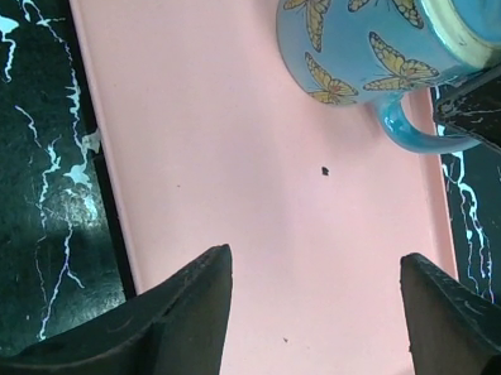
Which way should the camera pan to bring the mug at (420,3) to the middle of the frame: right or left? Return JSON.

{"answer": "right"}

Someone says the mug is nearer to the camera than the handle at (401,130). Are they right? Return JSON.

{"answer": "yes"}

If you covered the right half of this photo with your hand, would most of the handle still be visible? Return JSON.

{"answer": "no"}

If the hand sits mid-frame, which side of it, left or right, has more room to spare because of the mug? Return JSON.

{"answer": "left"}

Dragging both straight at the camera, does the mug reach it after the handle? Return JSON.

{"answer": "no"}

